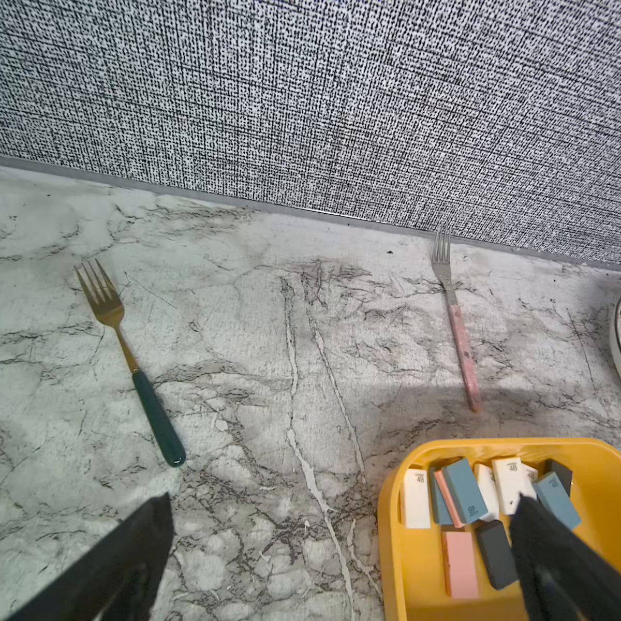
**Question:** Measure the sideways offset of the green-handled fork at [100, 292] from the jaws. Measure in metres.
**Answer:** 0.214 left

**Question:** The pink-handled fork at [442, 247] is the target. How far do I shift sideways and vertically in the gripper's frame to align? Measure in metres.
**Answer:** 0.139 right, 0.039 down

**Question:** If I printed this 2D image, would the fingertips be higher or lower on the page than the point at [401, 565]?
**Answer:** higher

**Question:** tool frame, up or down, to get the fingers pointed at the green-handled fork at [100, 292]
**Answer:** down

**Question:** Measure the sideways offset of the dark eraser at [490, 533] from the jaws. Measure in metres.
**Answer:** 0.038 right

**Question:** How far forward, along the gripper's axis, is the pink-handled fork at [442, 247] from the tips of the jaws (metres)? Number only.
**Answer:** 0.370

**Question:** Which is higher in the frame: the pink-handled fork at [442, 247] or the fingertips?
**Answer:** the pink-handled fork at [442, 247]

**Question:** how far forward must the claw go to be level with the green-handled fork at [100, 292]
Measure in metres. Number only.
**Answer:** 0.231

